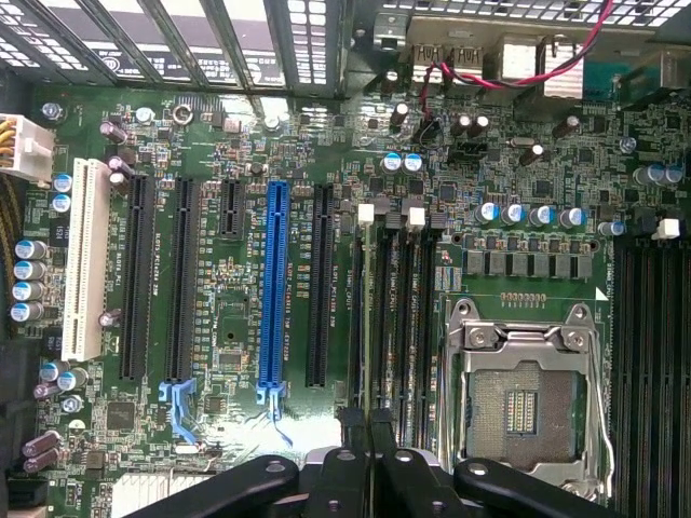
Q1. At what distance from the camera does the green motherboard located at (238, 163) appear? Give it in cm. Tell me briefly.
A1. Close to 19.7 cm.

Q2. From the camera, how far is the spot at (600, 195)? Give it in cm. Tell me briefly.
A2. Estimated at 20.3 cm.

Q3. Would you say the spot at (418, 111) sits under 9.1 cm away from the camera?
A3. no

